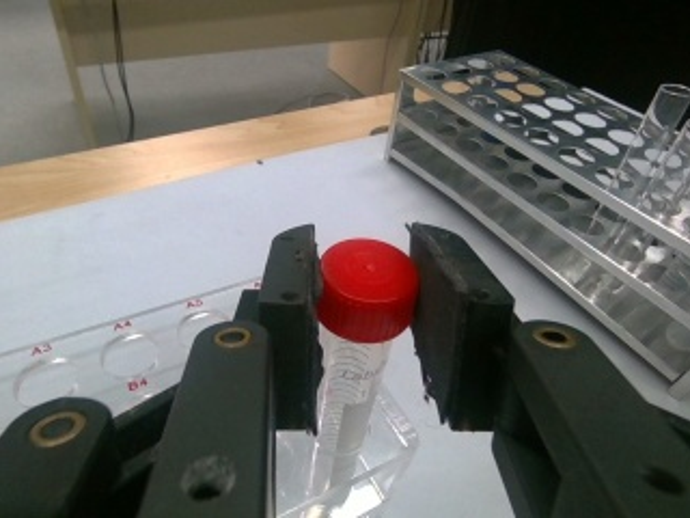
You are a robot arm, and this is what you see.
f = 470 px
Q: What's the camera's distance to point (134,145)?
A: about 0.390 m
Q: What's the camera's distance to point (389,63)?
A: about 1.807 m
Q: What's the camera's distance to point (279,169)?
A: about 0.350 m
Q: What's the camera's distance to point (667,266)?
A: about 0.238 m
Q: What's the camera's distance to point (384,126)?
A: about 0.462 m
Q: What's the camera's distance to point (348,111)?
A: about 0.479 m
